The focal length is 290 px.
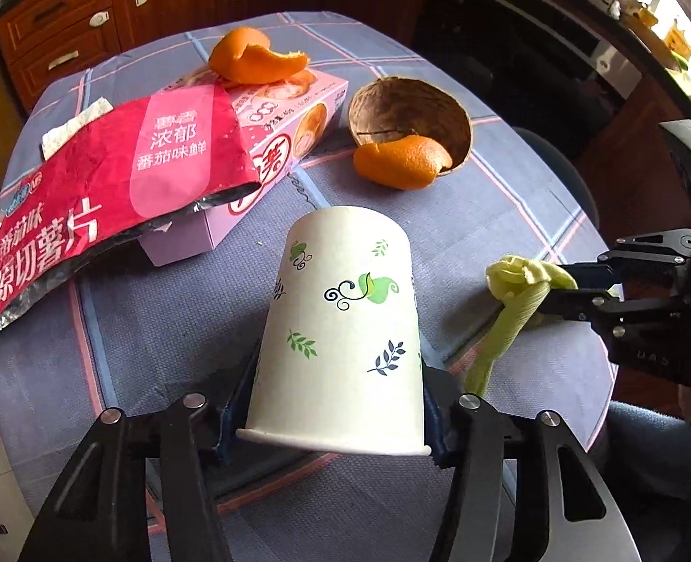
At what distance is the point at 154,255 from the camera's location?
120 mm

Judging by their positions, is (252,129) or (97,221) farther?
(252,129)

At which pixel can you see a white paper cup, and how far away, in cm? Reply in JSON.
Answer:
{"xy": [343, 324], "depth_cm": 8.3}

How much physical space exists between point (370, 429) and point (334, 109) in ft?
0.639

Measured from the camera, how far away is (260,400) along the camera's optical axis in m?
0.076

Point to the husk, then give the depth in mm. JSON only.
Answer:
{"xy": [515, 296], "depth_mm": 151}

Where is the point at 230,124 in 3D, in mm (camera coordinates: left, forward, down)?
(54, 117, -74)

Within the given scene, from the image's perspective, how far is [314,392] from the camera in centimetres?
7.2

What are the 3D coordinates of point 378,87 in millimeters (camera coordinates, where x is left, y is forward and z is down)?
(-28, 196, -152)

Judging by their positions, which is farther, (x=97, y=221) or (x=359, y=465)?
(x=359, y=465)

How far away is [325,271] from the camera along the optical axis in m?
0.093

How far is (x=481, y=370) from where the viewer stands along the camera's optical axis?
147mm

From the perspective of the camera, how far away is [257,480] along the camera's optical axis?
0.106 metres

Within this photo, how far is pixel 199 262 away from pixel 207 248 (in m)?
0.010

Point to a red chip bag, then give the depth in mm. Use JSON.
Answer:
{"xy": [114, 186], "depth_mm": 91}

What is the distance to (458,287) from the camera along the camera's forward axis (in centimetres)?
16.8

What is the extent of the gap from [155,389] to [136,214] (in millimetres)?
81

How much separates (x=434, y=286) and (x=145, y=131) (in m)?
0.175

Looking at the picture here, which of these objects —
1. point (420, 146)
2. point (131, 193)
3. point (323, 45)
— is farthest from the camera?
point (323, 45)

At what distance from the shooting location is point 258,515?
9.8 cm
